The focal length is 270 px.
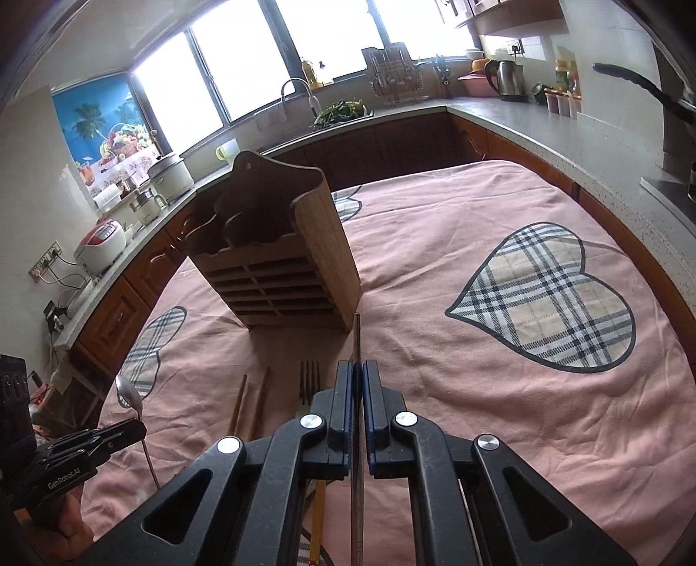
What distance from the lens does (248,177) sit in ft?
0.75

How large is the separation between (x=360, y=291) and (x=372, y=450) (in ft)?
0.78

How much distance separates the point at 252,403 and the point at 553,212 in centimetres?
43.8

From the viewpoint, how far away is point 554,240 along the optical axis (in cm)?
24.4

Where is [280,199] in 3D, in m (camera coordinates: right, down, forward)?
(-0.070, -0.094, 0.236)

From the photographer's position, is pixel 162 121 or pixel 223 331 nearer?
pixel 223 331

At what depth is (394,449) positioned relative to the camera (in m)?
0.07

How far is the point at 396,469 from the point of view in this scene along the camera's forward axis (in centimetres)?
6.2

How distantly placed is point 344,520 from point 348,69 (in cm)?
205.1

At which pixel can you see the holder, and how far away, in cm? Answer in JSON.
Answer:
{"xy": [283, 266], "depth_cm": 21.8}

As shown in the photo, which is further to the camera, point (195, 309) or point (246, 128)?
point (246, 128)

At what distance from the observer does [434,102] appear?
104.0 centimetres

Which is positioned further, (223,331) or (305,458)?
(223,331)

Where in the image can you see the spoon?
(129,394)

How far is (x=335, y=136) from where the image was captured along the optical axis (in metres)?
1.08

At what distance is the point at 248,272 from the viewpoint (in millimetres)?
234

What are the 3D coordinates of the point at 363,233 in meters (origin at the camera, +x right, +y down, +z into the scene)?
(0.014, -0.095, 0.385)

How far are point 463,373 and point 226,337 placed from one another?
0.911 ft

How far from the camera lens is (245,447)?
6.2cm

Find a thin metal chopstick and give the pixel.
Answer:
[357,340]
